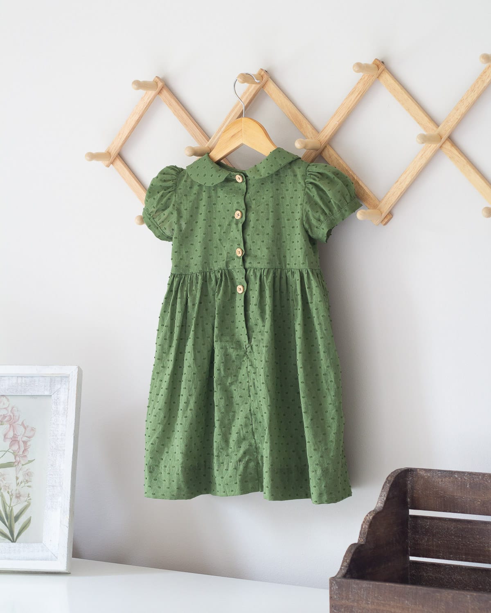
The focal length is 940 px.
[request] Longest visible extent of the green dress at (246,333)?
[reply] 0.46 metres.
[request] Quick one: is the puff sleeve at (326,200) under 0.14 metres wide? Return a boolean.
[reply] True
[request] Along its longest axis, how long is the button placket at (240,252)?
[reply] 0.25 metres.
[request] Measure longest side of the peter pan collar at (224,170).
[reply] 0.16 metres.
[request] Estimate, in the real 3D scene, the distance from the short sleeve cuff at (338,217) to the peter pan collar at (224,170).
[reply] 0.19 metres.
